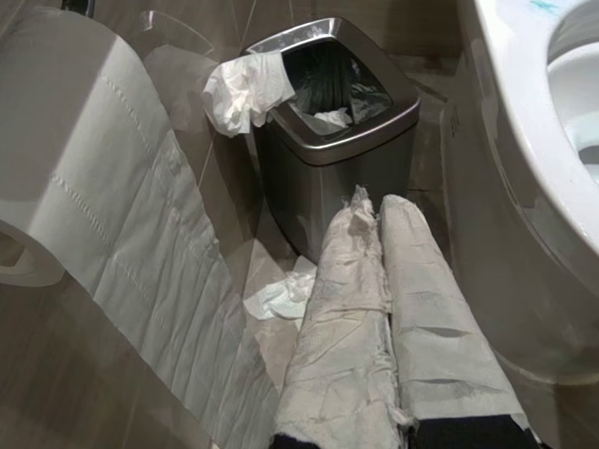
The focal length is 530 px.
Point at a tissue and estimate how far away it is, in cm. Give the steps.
Location: (246, 85)
Edge pixels: (204, 108), (288, 79)
Size in the image = sqrt((288 - 204)^2 + (108 - 79)^2) = 89 px
Real size: about 10.8 cm
Depth = focal length * real size / size in the image = 530 * 10.8 / 89 = 64.3 cm
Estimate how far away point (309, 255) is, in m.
0.859
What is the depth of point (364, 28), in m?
1.156
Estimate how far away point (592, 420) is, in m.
0.720
